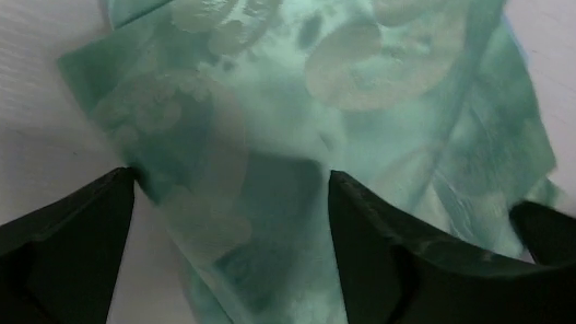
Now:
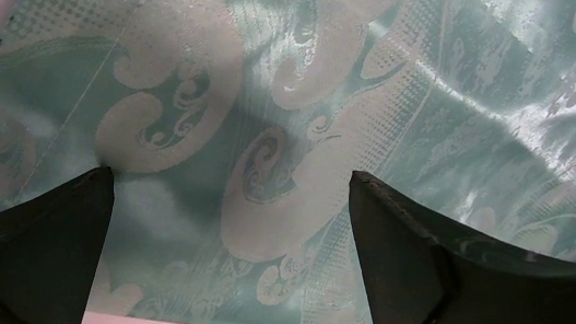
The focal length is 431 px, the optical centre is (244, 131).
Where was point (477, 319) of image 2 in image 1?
on the gripper
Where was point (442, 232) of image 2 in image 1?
on the gripper
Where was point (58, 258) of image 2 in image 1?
on the gripper
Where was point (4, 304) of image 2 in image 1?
on the gripper
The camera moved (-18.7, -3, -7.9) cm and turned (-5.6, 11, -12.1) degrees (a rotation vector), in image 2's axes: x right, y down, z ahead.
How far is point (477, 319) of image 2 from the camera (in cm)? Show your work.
In image 1: it moves with the camera, so can't triangulate
Depth ≈ 6.6 cm
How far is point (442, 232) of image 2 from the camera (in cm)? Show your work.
In image 1: it moves with the camera, so can't triangulate
Depth ≈ 8.9 cm
